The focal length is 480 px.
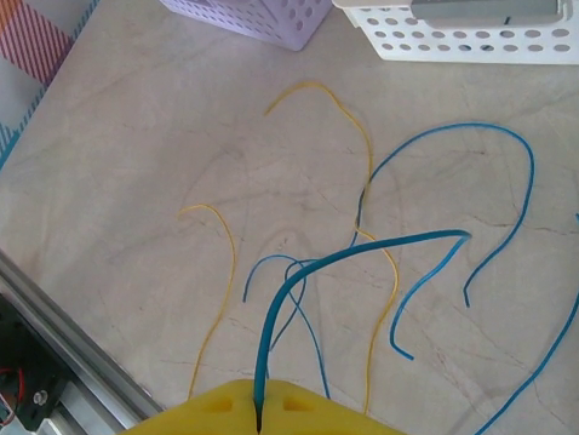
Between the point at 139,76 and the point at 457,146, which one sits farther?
the point at 139,76

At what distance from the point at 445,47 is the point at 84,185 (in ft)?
1.366

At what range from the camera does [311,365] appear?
1.094 ft

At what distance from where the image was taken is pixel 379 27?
35.3 cm

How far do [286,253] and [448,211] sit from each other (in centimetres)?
12.4

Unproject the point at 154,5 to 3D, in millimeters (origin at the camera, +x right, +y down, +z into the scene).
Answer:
(-179, -280, 620)

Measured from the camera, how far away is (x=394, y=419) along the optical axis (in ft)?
0.969

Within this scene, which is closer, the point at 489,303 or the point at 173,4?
the point at 489,303

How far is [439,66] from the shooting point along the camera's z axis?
14.73 inches

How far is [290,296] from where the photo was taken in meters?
0.363

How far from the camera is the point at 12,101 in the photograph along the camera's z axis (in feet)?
2.312

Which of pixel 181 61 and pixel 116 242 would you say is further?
pixel 181 61

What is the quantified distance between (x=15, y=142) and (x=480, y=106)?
68.6 centimetres

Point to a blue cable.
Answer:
[354,252]

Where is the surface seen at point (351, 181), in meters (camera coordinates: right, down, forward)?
(0.047, -0.028, 0.373)

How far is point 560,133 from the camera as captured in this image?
31.3 cm

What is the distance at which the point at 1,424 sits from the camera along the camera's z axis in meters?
0.460

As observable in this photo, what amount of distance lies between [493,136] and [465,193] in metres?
0.044
